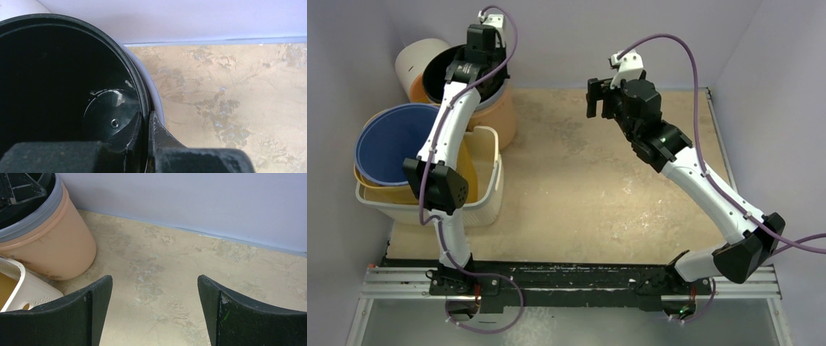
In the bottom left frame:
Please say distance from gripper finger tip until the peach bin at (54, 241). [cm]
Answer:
31.9cm
